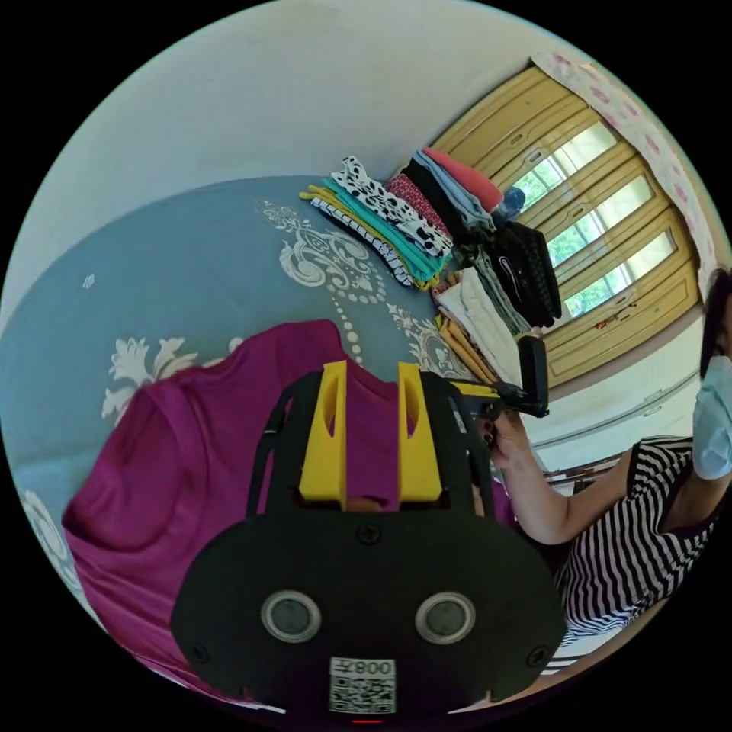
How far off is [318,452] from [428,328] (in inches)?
17.44

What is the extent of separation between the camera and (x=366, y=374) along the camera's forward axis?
297 millimetres

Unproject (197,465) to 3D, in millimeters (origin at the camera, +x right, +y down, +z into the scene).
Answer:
(-165, 89, 152)

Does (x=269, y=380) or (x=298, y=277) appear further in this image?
(x=298, y=277)

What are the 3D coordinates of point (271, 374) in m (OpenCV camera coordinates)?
(-0.112, 0.001, 0.228)

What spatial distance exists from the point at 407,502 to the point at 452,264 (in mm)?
898

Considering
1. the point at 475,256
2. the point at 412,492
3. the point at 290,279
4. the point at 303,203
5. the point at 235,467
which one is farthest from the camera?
the point at 475,256

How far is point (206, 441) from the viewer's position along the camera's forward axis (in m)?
0.166

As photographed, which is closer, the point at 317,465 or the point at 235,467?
the point at 317,465

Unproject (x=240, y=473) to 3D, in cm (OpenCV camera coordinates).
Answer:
(-12.8, 10.0, 17.5)

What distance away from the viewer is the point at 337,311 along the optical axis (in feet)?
1.113

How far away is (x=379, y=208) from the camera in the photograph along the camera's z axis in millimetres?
401

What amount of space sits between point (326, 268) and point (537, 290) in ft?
2.584

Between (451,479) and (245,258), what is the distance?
1.229ft

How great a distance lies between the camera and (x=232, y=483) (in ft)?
0.545

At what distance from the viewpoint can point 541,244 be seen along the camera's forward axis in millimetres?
535

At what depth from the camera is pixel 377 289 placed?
425 mm

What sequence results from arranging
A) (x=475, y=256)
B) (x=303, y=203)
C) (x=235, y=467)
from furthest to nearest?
(x=475, y=256)
(x=303, y=203)
(x=235, y=467)

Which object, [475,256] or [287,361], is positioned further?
[475,256]

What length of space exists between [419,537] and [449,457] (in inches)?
1.30

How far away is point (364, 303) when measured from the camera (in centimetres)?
38.4

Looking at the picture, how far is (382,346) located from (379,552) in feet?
1.097

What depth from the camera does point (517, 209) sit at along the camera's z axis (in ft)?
2.650
